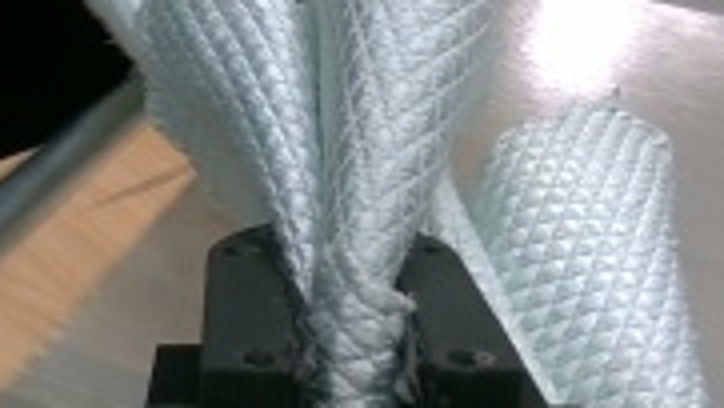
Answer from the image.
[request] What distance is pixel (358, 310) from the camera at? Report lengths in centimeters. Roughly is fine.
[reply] 9 cm
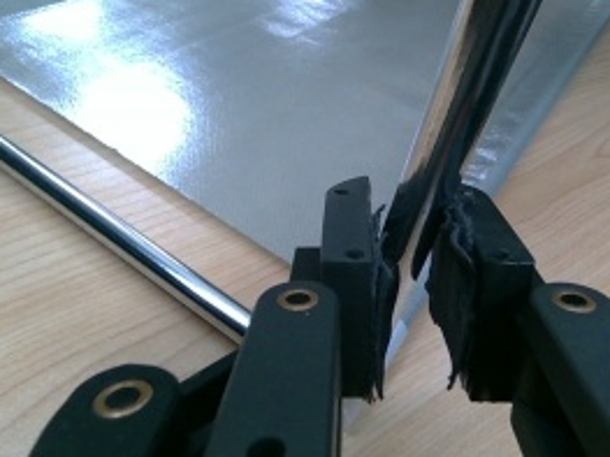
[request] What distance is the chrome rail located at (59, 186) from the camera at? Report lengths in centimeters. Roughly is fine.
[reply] 19 cm
